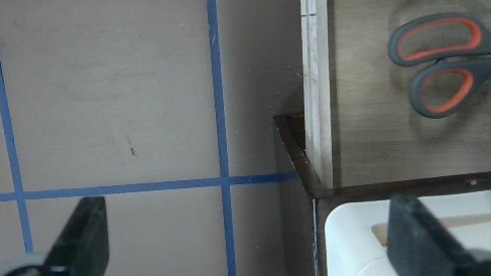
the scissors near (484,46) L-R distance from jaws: Right: 20.1 centimeters
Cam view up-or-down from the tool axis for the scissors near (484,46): Up
